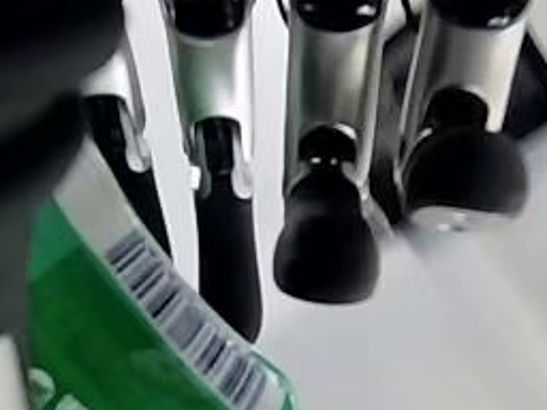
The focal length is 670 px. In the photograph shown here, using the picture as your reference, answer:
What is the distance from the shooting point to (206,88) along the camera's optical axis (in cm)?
14.8

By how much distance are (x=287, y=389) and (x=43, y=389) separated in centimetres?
4.2

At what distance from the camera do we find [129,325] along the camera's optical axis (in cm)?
10.7

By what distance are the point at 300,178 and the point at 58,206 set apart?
0.196ft

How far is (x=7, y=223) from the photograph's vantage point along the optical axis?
0.062 m

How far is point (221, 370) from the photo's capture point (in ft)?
0.361

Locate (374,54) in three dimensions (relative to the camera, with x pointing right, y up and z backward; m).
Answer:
(0.021, 0.031, -0.146)

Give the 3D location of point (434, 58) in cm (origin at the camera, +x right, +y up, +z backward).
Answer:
(3.0, 2.6, -12.9)

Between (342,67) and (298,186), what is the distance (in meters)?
0.027

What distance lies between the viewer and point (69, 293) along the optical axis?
107 millimetres

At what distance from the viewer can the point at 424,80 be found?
132 millimetres

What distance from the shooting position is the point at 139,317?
108 mm

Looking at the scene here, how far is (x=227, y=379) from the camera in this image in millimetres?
109

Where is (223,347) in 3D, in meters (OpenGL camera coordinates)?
(-0.009, -0.024, -0.113)

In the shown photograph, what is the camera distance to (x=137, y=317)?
108 mm
